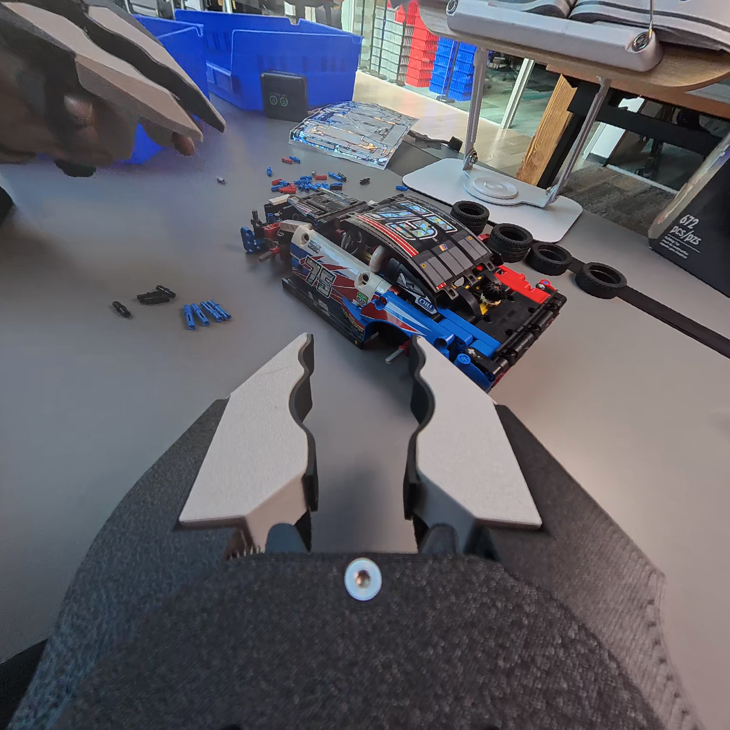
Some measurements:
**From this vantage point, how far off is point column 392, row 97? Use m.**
3.788 m

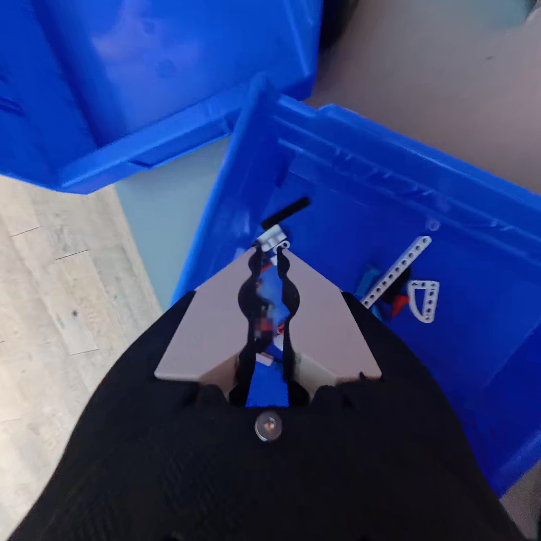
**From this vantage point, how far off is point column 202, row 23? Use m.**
0.181 m

